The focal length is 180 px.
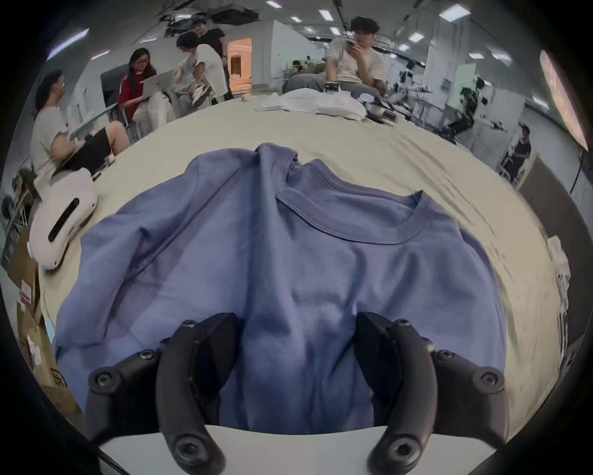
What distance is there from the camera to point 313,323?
4.81 inches

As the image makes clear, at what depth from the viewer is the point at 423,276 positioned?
141 millimetres

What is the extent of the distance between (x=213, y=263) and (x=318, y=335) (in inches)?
4.30

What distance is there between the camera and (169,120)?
1.036m

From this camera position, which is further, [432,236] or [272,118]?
[272,118]

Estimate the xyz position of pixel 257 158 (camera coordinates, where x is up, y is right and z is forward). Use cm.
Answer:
(10.3, -5.2, 21.0)

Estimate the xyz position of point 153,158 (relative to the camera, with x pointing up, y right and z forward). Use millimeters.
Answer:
(157, -284, 247)

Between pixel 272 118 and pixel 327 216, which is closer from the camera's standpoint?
pixel 327 216

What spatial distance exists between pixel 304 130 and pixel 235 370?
385mm

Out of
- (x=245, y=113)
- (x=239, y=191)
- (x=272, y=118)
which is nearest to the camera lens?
(x=239, y=191)

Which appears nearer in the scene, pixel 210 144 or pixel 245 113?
pixel 210 144

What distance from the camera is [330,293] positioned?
13.5cm

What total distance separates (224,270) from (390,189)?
209 mm

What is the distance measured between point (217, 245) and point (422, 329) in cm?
20.4

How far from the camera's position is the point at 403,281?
0.140m

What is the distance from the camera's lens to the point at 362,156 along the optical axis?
0.249 metres

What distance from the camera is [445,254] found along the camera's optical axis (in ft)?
0.492

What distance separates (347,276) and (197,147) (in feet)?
1.042

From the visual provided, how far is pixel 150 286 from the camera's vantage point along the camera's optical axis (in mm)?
126

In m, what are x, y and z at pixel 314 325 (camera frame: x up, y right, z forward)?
(-0.066, 0.013, 0.121)

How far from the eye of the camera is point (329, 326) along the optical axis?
12.0cm

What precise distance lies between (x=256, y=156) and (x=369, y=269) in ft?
0.628

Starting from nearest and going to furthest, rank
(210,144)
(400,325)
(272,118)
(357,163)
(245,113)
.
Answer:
(400,325) < (357,163) < (210,144) < (272,118) < (245,113)
